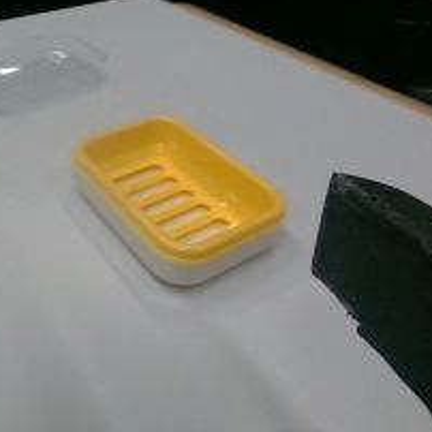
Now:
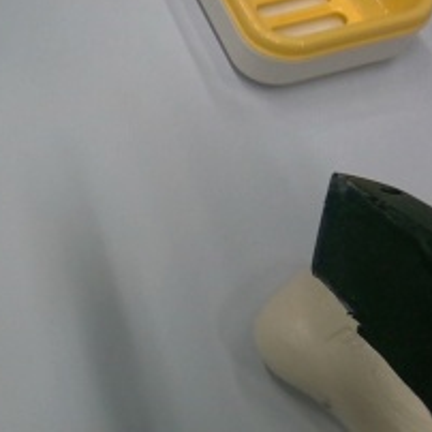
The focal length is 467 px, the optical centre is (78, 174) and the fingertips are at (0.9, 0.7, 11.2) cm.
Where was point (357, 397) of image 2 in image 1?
out of view
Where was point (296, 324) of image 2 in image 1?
out of view
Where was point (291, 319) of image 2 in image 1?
out of view
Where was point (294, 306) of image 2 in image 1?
out of view
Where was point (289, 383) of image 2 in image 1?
out of view
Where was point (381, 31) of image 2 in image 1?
[257, 227]
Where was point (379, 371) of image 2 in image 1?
out of view
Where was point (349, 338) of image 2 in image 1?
out of view
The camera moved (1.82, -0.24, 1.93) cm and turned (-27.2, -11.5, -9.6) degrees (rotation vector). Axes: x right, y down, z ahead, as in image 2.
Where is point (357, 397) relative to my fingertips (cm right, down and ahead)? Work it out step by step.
In image 1: out of view, so can't triangulate
Estimated depth ~ 15.0 cm
Right of the camera = (x - centre x) * depth / focal length = (357 - 78) * 15.0 / 467 = 9.0 cm
Down from the camera = (y - centre y) * depth / focal length = (397 - 174) * 15.0 / 467 = 7.2 cm
Offset = (right, down, depth) - fingertips = (9.0, 7.2, 15.0) - (0.9, 0.7, 11.2) = (8.1, 6.5, 3.8) cm
Between the fingers? no
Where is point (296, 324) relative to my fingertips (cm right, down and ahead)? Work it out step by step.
In image 1: out of view, so can't triangulate
Estimated depth ~ 16.5 cm
Right of the camera = (x - centre x) * depth / focal length = (296 - 78) * 16.5 / 467 = 7.7 cm
Down from the camera = (y - centre y) * depth / focal length = (324 - 174) * 16.5 / 467 = 5.3 cm
Offset = (right, down, depth) - fingertips = (7.7, 5.3, 16.5) - (0.9, 0.7, 11.2) = (6.8, 4.6, 5.3) cm
Between the fingers? no
